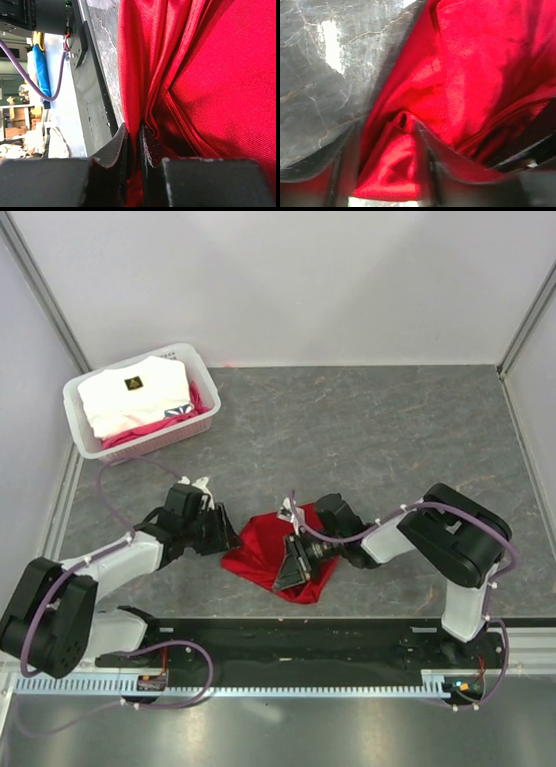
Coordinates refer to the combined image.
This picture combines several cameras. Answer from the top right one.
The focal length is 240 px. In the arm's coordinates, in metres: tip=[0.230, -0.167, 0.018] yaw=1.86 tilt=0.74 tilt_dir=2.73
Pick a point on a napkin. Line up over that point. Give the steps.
Napkin: at (480, 61)
Where the gripper would land: (381, 123)
Error right in the picture ≈ 0.099 m
Error up in the picture ≈ 0.031 m
Picture right, in the arm's axes = (cos(yaw), sin(yaw)) = (cos(1.86), sin(1.86)) = (-0.285, 0.958)
Picture up, in the arm's axes = (-sin(yaw), cos(yaw)) = (-0.958, -0.285)
Move = error right × picture right + error up × picture up = 0.099 × (-0.285, 0.958) + 0.031 × (-0.958, -0.285) = (-0.058, 0.086) m
New position = tip + move = (0.230, -0.167) + (-0.058, 0.086) = (0.172, -0.081) m
Length of the move = √((-0.058)² + 0.086²) = 0.104 m
Lined up already (within 0.02 m)? 0.104 ≥ 0.02, so no
